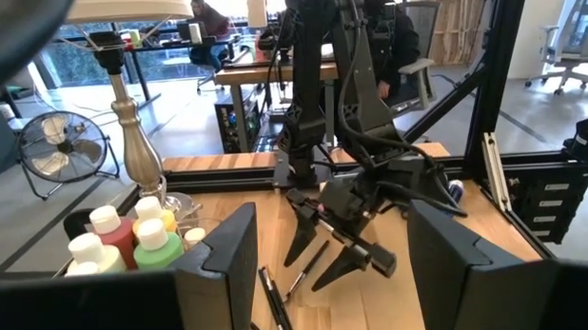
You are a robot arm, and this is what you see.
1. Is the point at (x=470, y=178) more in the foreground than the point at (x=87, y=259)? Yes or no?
no
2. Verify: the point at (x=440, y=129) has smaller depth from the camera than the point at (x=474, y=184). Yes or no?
no
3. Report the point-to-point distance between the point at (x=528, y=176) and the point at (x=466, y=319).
approximately 28.3 in
